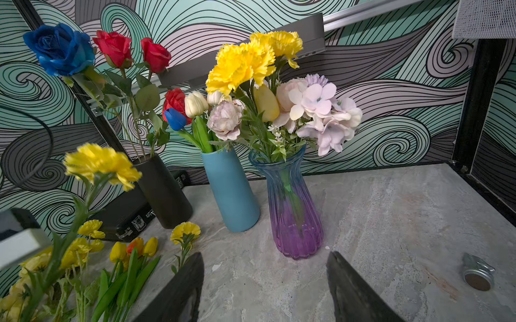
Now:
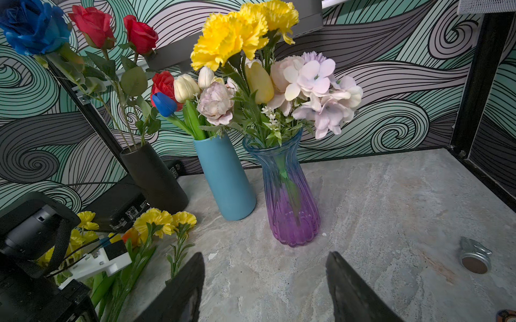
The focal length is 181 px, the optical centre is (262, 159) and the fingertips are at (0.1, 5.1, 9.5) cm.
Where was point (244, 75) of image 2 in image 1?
[252, 97]
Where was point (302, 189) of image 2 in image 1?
[305, 202]
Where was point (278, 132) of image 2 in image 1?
[283, 149]
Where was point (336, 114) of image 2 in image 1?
[337, 133]
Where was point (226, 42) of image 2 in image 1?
[239, 72]
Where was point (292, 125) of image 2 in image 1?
[296, 141]
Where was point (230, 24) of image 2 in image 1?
[242, 56]
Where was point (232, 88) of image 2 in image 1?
[240, 106]
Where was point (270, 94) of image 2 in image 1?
[276, 113]
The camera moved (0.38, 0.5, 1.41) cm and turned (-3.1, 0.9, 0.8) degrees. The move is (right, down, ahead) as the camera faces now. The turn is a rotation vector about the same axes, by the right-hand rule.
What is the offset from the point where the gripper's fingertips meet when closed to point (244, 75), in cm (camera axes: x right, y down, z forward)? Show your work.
Same point in image 1: (252, 97)
Lens distortion: small, but non-square pixels can throw off triangulation
Depth by eye ≈ 19.5 cm
Right of the camera ≈ -2.0 cm
Down from the camera ≈ -8.4 cm
From the fingertips = (right, down, depth) − fingertips = (-2.0, -8.4, 19.5) − (0.1, 5.1, 9.5) = (-2.1, -13.5, 10.0) cm
Would the fingertips close on that exact spot? no
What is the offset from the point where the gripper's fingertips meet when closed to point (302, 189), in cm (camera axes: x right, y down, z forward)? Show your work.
Same point in image 1: (305, 202)
Lens distortion: small
Corrected for the turn = (305, 202) rotated by (3.1, -0.9, -0.8) degrees = (302, 191)
Parallax in y = 191 − 189 = 2 px, too small to triangulate
Depth by eye ≈ 32.6 cm
Right of the camera ≈ 7.1 cm
Down from the camera ≈ 5.1 cm
From the fingertips = (right, down, depth) − fingertips = (7.1, 5.1, 32.6) − (0.1, 5.1, 9.5) = (7.0, 0.0, 23.1) cm
Would the fingertips close on that exact spot? no
